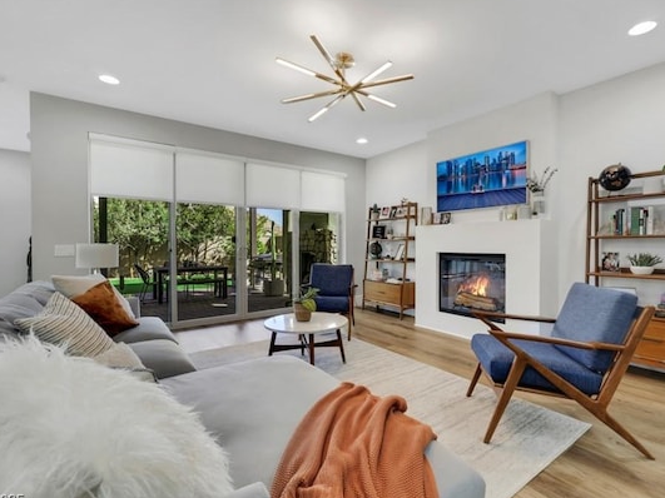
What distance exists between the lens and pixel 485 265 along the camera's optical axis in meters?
4.01

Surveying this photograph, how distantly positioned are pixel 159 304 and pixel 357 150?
3940mm

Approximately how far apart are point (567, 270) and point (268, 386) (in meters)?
3.38

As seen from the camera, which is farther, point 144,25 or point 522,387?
point 144,25

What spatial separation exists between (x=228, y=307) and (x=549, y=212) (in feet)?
14.9

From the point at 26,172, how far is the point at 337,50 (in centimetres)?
611

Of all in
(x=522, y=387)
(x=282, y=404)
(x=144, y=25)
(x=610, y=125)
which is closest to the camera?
(x=282, y=404)

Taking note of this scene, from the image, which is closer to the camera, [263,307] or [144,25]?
[144,25]

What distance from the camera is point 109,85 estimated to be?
11.9 feet

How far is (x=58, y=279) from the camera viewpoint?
8.62ft

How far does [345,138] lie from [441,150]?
150 cm

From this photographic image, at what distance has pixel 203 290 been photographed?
18.0ft

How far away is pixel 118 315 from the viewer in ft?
8.40

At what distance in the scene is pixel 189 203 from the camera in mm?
4790

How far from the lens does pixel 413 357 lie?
11.1 feet

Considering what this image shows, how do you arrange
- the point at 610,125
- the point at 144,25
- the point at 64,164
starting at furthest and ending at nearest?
the point at 64,164 → the point at 610,125 → the point at 144,25

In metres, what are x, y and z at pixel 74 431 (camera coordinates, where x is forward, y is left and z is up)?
(0.60, 0.43, -0.31)

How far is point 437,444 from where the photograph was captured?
3.83 ft

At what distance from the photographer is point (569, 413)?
2186 mm

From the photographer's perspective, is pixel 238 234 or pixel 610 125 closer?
pixel 610 125

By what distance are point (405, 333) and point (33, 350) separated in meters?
3.94

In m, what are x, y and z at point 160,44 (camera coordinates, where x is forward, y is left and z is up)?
(2.86, 1.39, 1.68)

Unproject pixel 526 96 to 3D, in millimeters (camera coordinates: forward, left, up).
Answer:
(3550, -2144, 1672)
